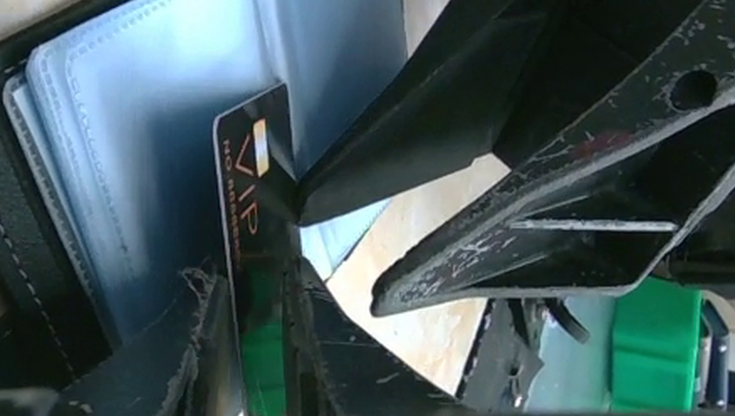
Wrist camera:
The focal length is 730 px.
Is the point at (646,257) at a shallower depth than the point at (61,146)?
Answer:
No
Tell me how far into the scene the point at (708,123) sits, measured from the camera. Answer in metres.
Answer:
0.178 m
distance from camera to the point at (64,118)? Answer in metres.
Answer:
0.108 m
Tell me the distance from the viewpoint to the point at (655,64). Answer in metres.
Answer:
0.161 m
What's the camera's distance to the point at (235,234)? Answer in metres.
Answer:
0.145 m
